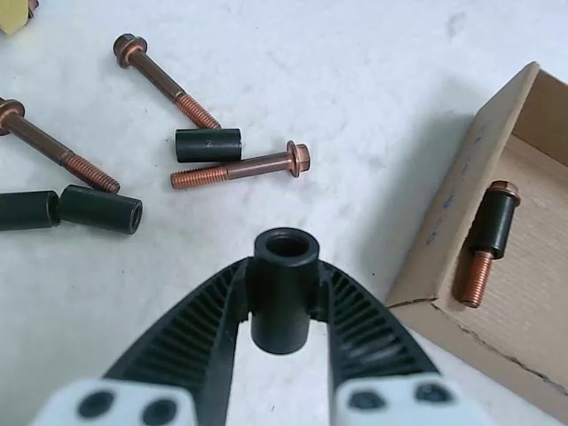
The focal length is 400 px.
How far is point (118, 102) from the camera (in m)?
0.22
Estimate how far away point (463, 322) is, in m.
0.21
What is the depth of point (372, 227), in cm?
21.9
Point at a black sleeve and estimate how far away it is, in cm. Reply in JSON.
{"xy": [284, 306], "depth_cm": 12.0}
